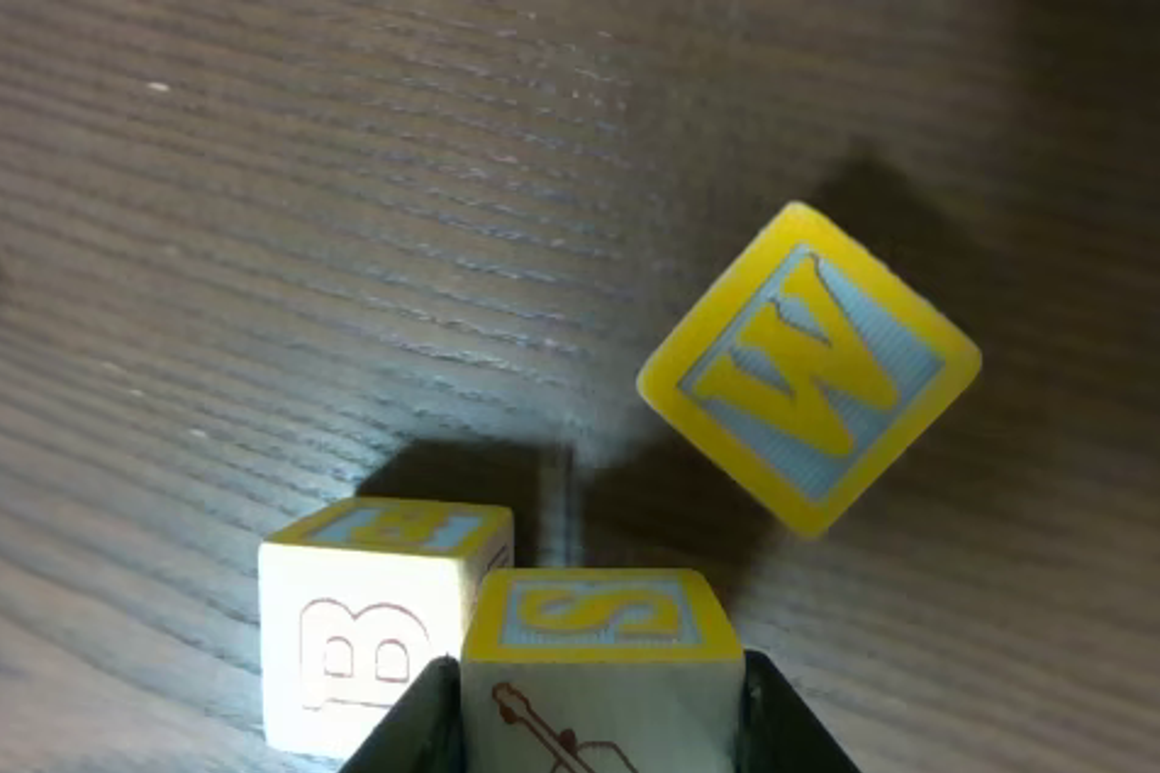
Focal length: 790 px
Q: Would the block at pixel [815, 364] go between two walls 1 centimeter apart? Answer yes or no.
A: no
